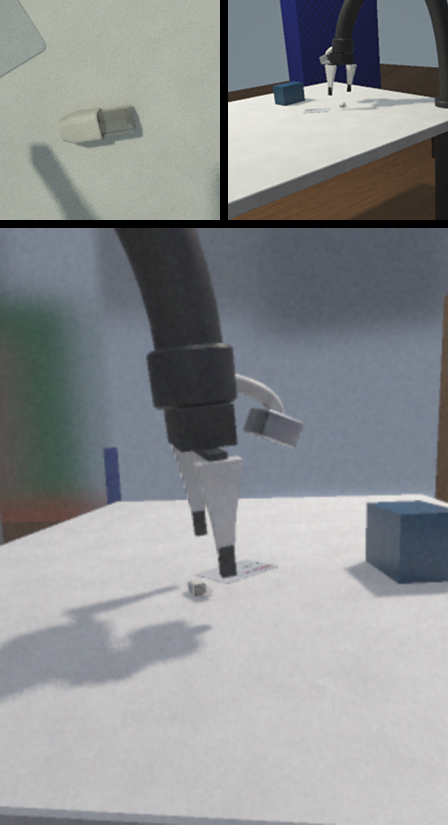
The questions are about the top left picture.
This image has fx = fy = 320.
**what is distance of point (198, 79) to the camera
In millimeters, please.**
~143 mm.

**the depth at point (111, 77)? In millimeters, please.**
~150 mm.

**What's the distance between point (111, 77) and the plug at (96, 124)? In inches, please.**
~0.9 in.

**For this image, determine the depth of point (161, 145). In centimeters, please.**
~15.8 cm.

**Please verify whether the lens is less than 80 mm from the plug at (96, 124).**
No.

